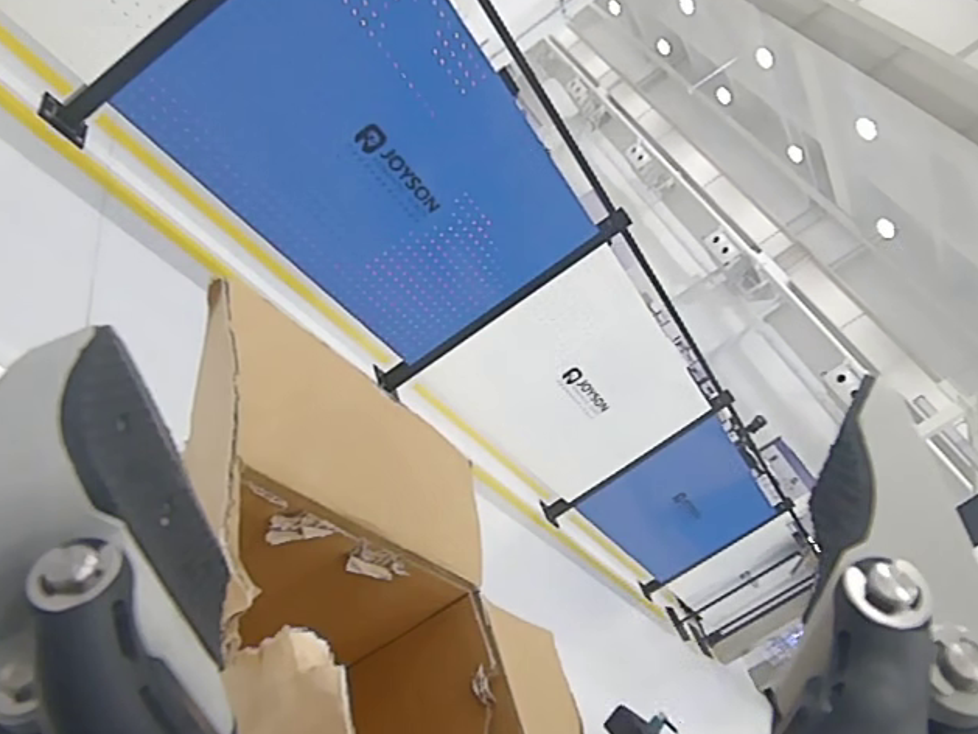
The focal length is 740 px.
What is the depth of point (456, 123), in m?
2.38
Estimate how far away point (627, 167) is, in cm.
975.1
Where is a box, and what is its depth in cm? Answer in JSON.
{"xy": [366, 643], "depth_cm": 62.3}
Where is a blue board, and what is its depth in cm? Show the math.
Pixel: (338, 108)
Endpoints: (253, 229), (486, 57)
Size in the image = √((486 - 253)² + (229 - 57)²) = 290 px
Real size ≈ 91.9 cm
Depth = focal length · real size / size in the image = 740 · 91.9 / 290 = 234.5 cm
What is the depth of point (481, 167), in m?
2.51
